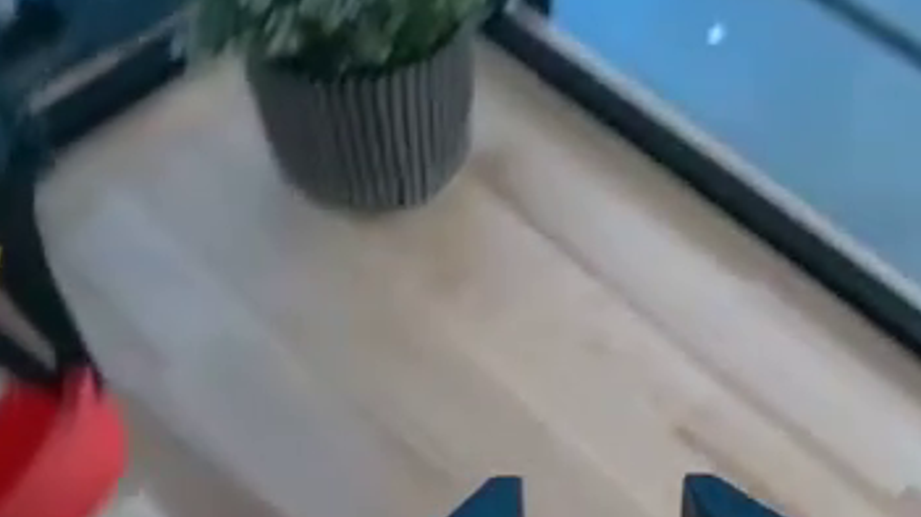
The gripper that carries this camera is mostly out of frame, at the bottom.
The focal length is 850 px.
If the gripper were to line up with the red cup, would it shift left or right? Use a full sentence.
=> Horizontally, the red cup is offset from the gripper to the left.
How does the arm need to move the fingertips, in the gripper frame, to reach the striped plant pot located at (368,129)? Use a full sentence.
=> The gripper-frame move from the fingertips to the striped plant pot located at (368,129) is 10.1 centimeters to the left, 1.4 centimeters up and 38.1 centimeters forward.
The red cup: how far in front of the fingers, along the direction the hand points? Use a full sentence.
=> The approach-axis offset between the TCP and the red cup is 11.2 centimeters.
